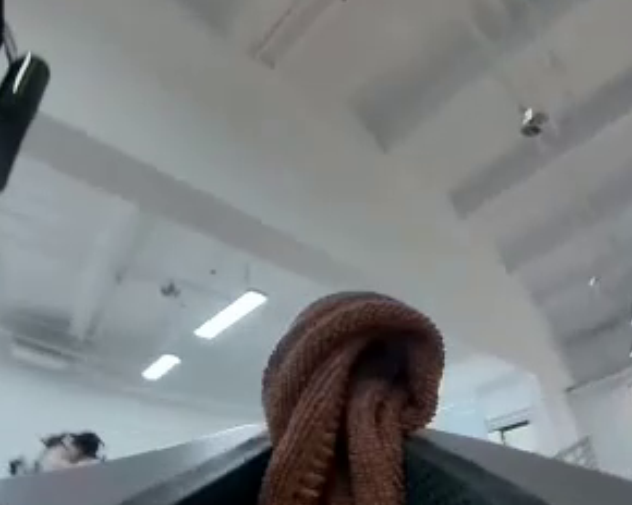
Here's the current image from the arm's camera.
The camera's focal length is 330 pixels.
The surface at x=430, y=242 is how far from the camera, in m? ~2.764 m
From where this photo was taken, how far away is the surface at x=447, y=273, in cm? ~276.4 cm
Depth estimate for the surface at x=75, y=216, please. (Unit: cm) ~342.2 cm
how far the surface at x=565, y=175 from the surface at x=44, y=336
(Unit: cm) ~894.9 cm
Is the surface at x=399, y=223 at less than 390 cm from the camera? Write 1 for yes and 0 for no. 1
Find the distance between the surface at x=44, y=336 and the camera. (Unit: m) ~5.363 m
